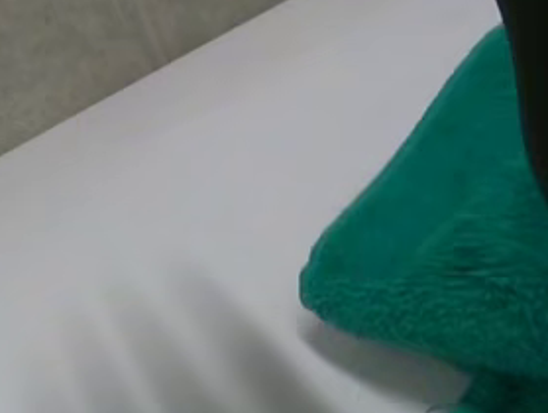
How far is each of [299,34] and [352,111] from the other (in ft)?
0.595

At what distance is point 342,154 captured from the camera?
42.1 centimetres

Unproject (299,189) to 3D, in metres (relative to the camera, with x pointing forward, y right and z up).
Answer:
(0.406, 0.012, 0.009)

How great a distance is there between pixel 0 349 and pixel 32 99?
0.329 m

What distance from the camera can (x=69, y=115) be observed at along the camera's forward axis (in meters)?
0.669

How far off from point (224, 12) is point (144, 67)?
0.092m

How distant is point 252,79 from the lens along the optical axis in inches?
22.55

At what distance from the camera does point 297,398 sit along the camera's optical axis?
278mm

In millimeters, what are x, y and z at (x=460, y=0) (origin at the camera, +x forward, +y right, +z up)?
(546, 129, 144)

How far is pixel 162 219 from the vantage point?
435 millimetres

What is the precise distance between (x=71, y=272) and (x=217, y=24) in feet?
1.167

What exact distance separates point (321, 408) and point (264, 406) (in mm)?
22

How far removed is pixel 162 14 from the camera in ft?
2.230

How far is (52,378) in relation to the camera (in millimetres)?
341

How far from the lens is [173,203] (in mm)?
446

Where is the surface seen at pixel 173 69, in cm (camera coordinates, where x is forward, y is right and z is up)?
(66.9, -8.8, 12.0)

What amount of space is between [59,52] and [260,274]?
0.386 meters

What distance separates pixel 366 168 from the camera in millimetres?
398
